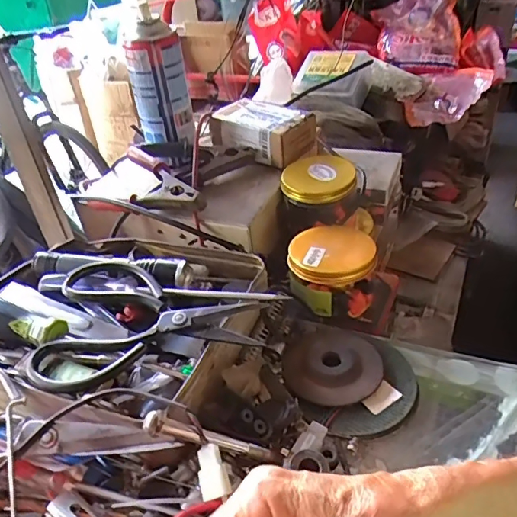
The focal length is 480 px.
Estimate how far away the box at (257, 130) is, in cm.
60.0
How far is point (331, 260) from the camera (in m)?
0.447
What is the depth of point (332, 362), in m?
0.395
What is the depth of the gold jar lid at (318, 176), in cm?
53.0
